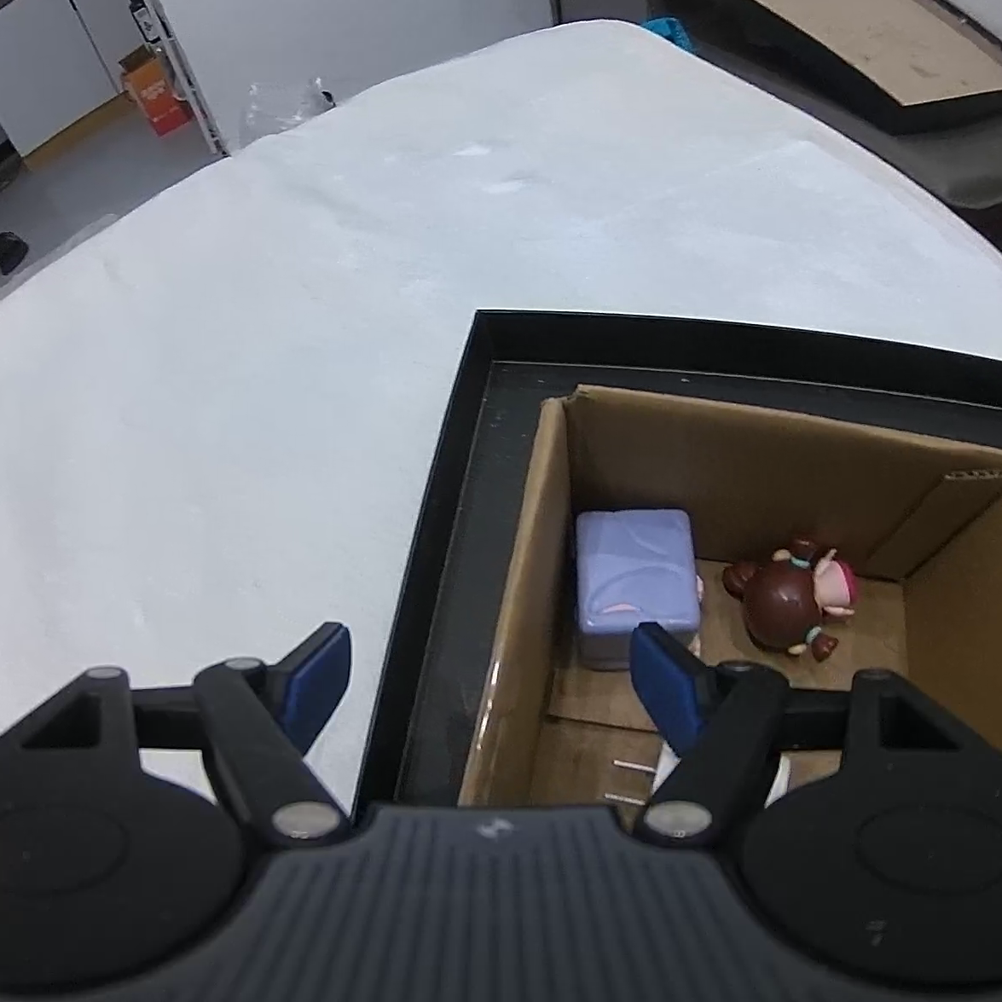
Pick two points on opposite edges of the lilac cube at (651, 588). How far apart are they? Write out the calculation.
Physical span ≈ 3.6 cm
Opposite edges: (577, 590), (697, 587)
Span in pixels = √((697 − 577)² + (590 − 587)²) = 120 px
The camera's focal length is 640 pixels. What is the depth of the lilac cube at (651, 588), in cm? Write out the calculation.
Depth = focal length × physical span / span in pixels = 640 × 3.6 / 120 = 19.2 cm
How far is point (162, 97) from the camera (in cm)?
148.4
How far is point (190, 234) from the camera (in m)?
0.43
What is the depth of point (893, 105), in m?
0.37
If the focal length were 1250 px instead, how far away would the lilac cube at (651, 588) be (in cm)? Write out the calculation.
Depth = focal length × physical span / span in pixels = 1250 × 3.6 / 120 = 37.5 cm
